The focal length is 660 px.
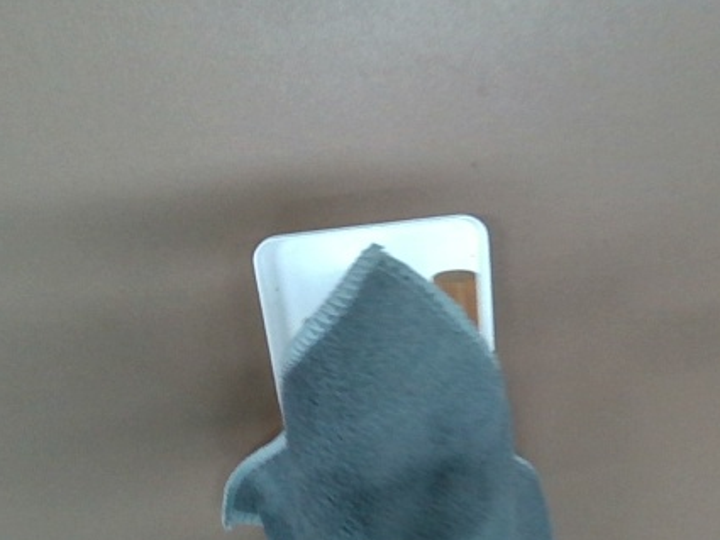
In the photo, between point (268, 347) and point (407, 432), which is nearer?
point (407, 432)

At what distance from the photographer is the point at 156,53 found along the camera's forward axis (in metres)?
0.278

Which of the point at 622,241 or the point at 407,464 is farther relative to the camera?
the point at 622,241

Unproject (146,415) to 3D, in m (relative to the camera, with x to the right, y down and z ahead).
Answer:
(-0.102, 0.070, 0.317)

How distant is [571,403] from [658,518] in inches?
3.76

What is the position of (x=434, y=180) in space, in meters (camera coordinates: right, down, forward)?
(0.034, -0.040, 0.296)

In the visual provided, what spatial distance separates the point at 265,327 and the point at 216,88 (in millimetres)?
104

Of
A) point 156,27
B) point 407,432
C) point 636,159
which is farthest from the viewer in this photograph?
point 636,159

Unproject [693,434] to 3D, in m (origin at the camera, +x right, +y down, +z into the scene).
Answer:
(0.180, 0.088, 0.337)

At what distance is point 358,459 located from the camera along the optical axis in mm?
183

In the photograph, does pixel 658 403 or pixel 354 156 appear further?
pixel 658 403

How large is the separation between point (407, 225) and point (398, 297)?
0.120 m

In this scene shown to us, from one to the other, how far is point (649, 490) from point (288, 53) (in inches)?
11.41

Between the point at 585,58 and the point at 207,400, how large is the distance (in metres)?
0.232

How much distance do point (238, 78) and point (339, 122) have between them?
4.5 centimetres

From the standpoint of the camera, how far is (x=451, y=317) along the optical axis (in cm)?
18.7

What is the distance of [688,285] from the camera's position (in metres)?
0.315

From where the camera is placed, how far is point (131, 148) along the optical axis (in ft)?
0.941

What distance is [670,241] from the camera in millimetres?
308

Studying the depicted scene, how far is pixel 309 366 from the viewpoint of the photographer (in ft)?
0.584

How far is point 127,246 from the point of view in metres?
0.297

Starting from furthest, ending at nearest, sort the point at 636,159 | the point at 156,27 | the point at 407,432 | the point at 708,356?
the point at 708,356 > the point at 636,159 > the point at 156,27 > the point at 407,432

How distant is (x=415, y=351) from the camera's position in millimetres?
183
